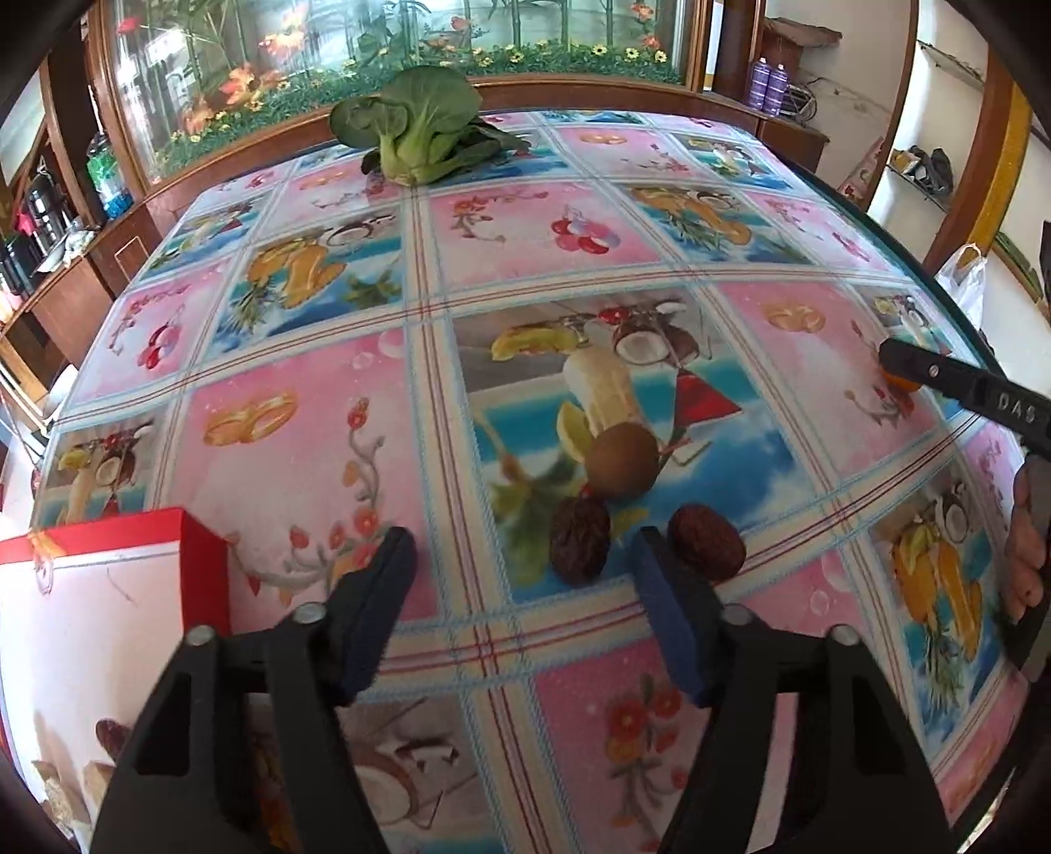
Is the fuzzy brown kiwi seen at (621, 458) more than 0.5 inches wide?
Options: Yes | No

Yes

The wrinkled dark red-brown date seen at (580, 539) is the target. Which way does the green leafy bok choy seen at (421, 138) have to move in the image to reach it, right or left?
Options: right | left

right

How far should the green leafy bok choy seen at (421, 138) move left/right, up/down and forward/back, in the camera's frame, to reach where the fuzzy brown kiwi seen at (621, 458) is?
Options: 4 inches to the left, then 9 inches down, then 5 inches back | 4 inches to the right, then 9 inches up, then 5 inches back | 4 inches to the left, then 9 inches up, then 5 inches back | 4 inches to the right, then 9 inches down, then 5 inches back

4 inches to the right, then 9 inches down, then 5 inches back

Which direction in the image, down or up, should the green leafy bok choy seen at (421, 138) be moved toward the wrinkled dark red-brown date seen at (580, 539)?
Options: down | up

down

